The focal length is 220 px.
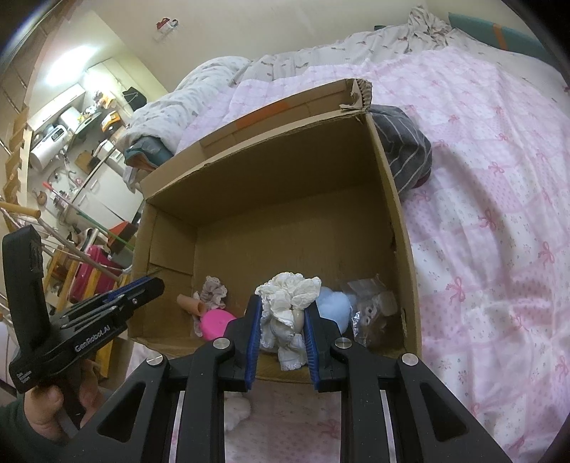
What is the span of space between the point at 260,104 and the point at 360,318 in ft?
2.327

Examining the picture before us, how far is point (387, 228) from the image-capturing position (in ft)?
0.674

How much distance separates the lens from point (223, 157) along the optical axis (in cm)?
19.1

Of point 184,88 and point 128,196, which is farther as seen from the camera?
point 128,196

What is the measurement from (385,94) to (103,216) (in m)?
2.695

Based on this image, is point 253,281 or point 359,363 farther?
point 253,281

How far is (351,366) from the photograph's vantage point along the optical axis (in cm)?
6.5

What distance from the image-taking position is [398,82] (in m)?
0.369

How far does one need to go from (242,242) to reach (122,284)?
1445 millimetres

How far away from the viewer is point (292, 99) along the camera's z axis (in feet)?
0.953

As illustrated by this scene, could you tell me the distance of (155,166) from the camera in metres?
0.485

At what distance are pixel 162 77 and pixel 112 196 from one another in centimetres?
153.5

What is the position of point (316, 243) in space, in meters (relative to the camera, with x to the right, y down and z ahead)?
(0.037, -0.003, 0.238)

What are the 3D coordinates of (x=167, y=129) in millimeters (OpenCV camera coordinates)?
(-321, -324, 482)

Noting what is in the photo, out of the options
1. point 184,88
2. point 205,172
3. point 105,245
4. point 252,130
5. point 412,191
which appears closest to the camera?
point 205,172

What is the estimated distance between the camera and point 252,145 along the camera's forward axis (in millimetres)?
178

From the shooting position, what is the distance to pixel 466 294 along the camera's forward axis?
15.2cm

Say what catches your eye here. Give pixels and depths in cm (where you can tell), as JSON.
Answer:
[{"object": "cream lace scrunchie", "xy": [288, 295]}, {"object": "foil-wrapped brown toy", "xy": [374, 313], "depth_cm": 16.0}, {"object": "grey striped cloth", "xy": [406, 150], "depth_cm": 19.9}]
